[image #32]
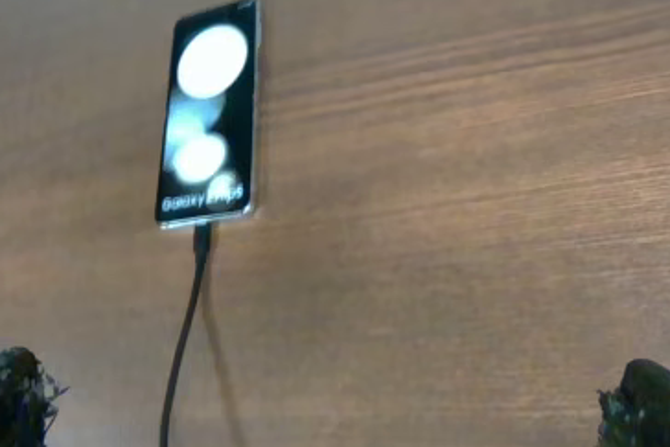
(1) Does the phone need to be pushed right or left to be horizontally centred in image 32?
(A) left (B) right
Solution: (B) right
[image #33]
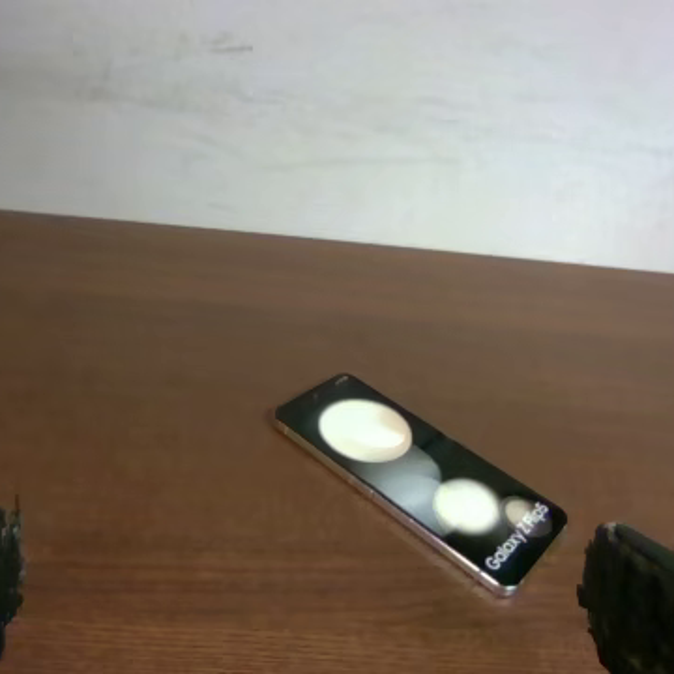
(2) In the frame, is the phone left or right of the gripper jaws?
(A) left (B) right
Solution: (B) right
